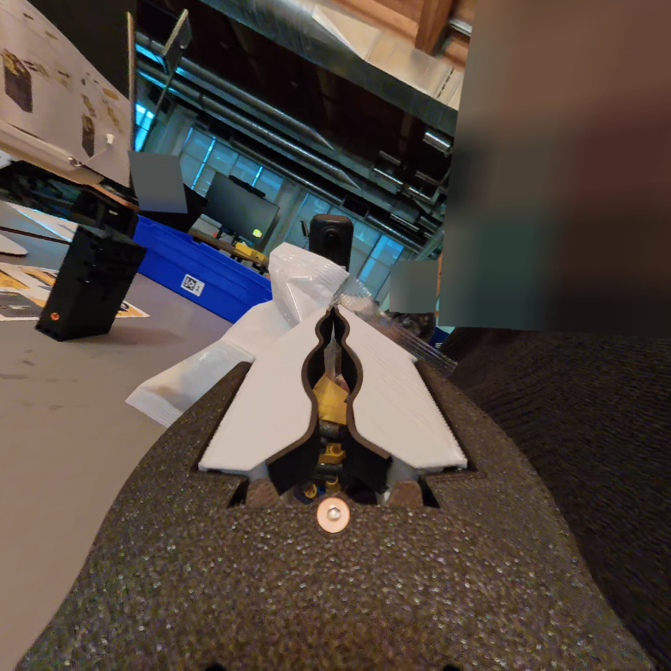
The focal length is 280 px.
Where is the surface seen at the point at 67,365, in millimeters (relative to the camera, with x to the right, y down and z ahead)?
(-225, 25, 236)

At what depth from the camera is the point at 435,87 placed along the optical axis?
2297 mm

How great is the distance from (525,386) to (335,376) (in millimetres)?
165

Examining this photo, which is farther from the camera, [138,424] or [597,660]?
[138,424]

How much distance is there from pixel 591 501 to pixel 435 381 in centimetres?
13.7

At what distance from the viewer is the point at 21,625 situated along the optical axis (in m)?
0.104

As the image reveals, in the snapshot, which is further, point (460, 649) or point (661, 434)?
point (661, 434)

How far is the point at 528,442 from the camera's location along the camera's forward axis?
0.189m

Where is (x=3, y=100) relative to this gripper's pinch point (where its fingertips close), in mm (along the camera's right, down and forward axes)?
(-335, -223, 131)

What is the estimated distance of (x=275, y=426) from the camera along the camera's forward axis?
7.3cm

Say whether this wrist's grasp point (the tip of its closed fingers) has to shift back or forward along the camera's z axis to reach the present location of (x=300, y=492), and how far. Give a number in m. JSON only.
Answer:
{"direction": "forward", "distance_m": 0.067}

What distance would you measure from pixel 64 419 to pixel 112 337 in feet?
0.479

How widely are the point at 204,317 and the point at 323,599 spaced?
0.556 metres

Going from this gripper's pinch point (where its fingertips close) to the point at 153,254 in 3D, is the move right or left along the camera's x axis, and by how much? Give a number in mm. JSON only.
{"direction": "left", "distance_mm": 360}

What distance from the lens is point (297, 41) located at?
8.203ft

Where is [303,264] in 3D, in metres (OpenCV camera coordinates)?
(-0.017, -0.038, 0.152)

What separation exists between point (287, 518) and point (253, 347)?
4.21 inches

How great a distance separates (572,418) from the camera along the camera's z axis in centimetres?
17.8

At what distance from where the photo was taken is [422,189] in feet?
14.703

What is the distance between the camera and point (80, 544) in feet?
0.440

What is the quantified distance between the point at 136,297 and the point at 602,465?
22.14 inches

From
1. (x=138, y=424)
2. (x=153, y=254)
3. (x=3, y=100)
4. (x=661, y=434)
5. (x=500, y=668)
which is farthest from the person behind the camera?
(x=153, y=254)

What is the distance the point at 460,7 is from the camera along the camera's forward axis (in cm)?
241.3

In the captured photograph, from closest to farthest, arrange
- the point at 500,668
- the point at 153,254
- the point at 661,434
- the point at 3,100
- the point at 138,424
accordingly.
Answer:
the point at 500,668 < the point at 661,434 < the point at 138,424 < the point at 3,100 < the point at 153,254

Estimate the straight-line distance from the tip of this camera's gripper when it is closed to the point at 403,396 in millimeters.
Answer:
80

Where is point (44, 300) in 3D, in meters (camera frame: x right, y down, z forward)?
(-0.315, -0.038, 0.304)

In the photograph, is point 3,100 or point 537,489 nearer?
point 537,489
